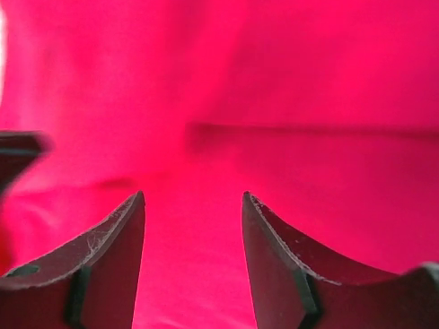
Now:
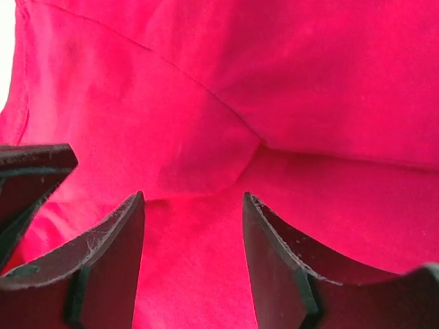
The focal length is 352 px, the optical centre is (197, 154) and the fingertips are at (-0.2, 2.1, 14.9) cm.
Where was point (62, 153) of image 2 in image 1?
[28, 137]
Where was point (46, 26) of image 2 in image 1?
[28, 37]
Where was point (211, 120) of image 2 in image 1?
[161, 104]
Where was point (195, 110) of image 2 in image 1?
[151, 96]
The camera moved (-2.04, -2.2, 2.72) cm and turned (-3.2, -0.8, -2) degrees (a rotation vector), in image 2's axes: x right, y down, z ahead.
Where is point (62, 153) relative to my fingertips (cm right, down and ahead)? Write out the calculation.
In image 1: (28, 137)
Lens distortion: small
With the camera's turn undone = (28, 137) rotated by (3.2, 0.8, 2) degrees = (34, 112)
Disparity in y = 112 - 153 = -41 px
Pixels from centre = 112 - 154 = -42 px
Depth = (focal length * move down - pixels from centre * move ahead) / disparity = (352 * (-2.2) - (-42) * 2.72) / (-41) = (-774.4 - (-114.24)) / (-41) = -660.16 / (-41) = 16.1 cm
Right of the camera = (x - centre x) * depth / focal length = (62 - 197) * 16.1 / 352 = -6.2 cm
Down from the camera = (y - centre y) * depth / focal length = (153 - 154) * 16.1 / 352 = 0.0 cm
From the fingertips = (right, down, depth) - fingertips = (-6.2, 0.0, 16.1) - (-0.2, 2.1, 14.9) = (-6.0, -2.1, 1.2) cm
Would the fingertips close on that exact spot? no
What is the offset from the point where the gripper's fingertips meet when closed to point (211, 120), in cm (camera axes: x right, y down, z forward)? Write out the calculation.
In image 1: (161, 104)
Lens distortion: small
With the camera's turn undone = (161, 104) rotated by (3.2, 0.8, 2) degrees = (168, 83)
Disparity in x = 168 - 211 = -43 px
Pixels from centre = 168 - 197 = -29 px
Depth = (focal length * move right - pixels from centre * move ahead) / disparity = (352 * (-2.04) - (-29) * 2.72) / (-43) = (-718.08 - (-78.88)) / (-43) = -639.2 / (-43) = 14.9 cm
Right of the camera = (x - centre x) * depth / focal length = (211 - 197) * 14.9 / 352 = 0.6 cm
Down from the camera = (y - centre y) * depth / focal length = (120 - 154) * 14.9 / 352 = -1.4 cm
From the fingertips = (right, down, depth) - fingertips = (0.6, -1.4, 14.9) - (-0.2, 2.1, 14.9) = (0.8, -3.5, 0.0) cm
Would the fingertips close on that exact spot? no
